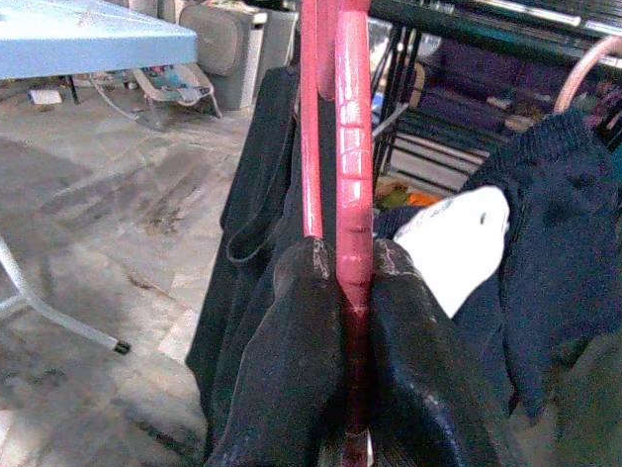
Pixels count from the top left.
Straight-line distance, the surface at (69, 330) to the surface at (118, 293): 15.0 centimeters.
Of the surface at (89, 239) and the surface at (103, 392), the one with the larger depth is the surface at (89, 239).
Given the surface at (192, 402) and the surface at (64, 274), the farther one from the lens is the surface at (64, 274).
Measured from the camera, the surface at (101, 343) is 93.5 centimeters away.
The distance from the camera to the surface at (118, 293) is 106.6 centimeters.
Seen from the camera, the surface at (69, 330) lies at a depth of 94.7 centimeters.
